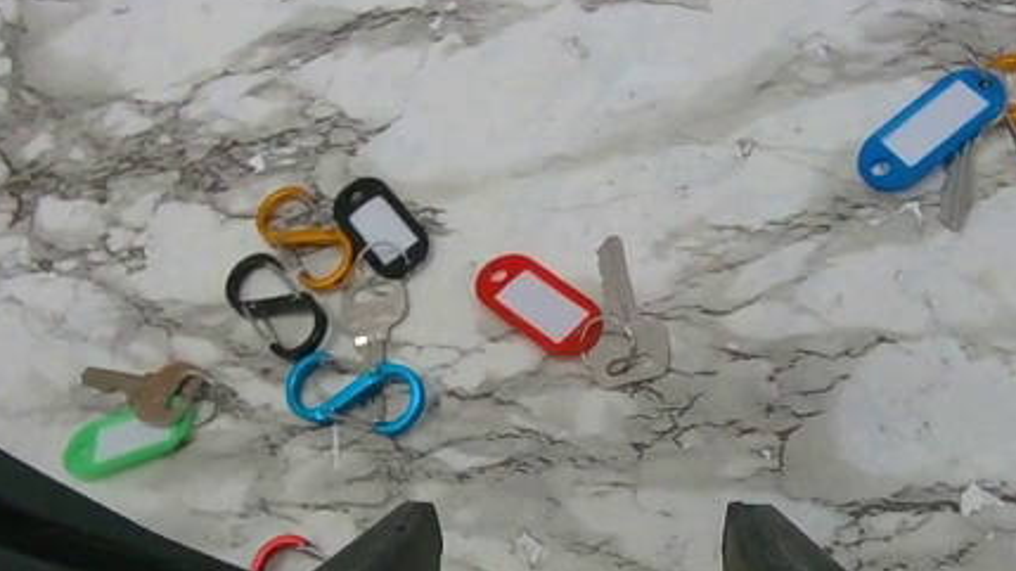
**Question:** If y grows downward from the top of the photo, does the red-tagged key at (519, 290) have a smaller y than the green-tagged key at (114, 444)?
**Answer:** Yes.

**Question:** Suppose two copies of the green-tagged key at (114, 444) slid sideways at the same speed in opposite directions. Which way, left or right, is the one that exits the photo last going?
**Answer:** Right.

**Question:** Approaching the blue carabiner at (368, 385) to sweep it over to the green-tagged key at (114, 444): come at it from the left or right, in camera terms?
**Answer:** Right.

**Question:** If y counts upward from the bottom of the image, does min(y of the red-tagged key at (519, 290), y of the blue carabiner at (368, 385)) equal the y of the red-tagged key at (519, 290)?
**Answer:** No.

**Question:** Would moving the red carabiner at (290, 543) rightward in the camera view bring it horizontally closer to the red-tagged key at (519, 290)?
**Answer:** Yes.

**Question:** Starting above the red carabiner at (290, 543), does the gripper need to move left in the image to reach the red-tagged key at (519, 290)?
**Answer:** No.

